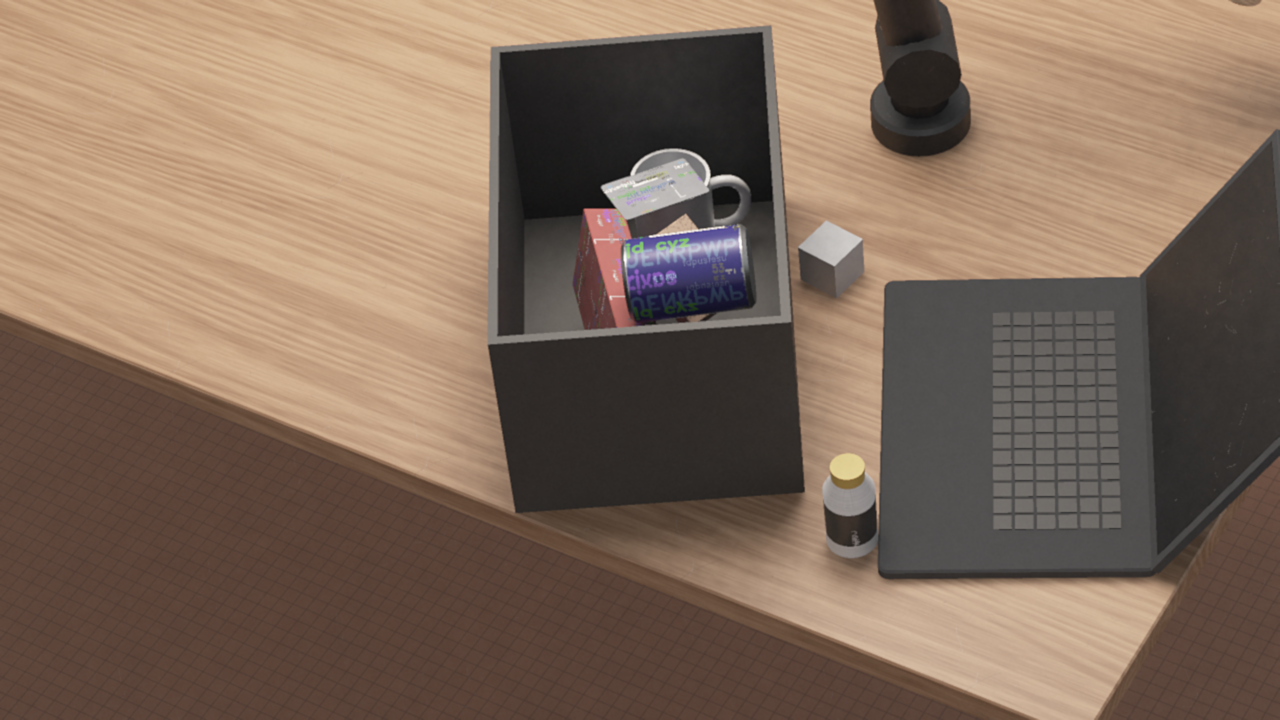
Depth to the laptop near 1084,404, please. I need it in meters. 3.43 meters
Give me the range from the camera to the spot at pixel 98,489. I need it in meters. 4.73 meters
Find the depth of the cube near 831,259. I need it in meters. 3.54 meters
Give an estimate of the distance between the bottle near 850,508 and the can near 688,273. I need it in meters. 0.25 meters
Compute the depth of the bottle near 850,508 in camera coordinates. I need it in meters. 3.30 meters
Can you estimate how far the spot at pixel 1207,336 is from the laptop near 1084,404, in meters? 0.14 meters
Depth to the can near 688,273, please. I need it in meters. 3.29 meters
